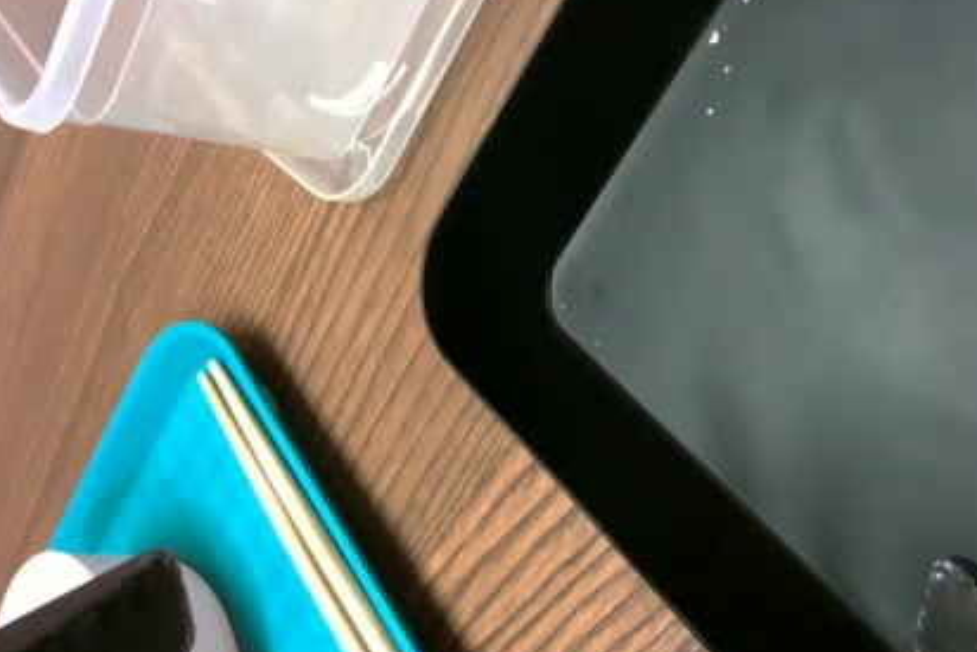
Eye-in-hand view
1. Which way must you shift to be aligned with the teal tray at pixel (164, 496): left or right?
left
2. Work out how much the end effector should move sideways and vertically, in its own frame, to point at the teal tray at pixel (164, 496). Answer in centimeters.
left by 16.8 cm and down by 13.8 cm
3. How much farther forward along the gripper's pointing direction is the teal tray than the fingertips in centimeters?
19.6 cm
